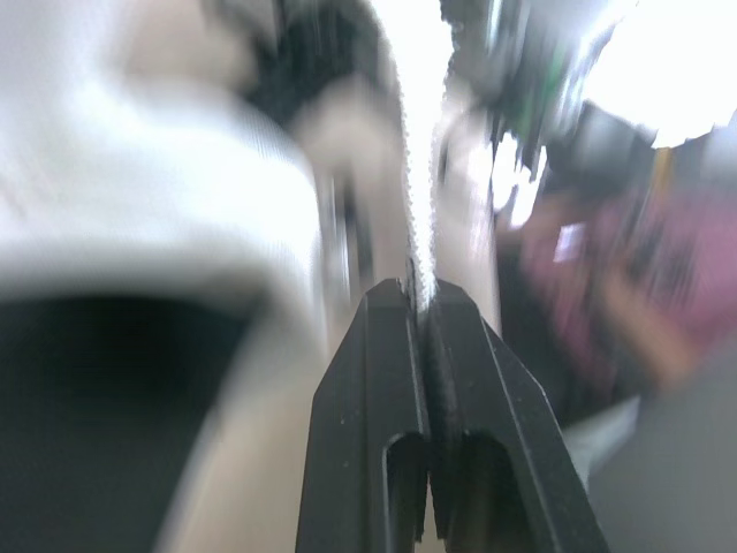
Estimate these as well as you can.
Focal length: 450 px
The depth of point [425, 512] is 68 mm.
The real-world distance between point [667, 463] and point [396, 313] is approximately 205 mm.
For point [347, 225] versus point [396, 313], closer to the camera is point [396, 313].
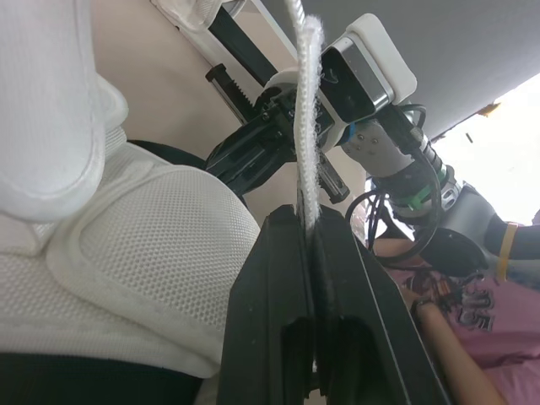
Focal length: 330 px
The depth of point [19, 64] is 62 mm.
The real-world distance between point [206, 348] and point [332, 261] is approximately 40 mm.
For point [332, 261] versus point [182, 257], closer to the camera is point [332, 261].
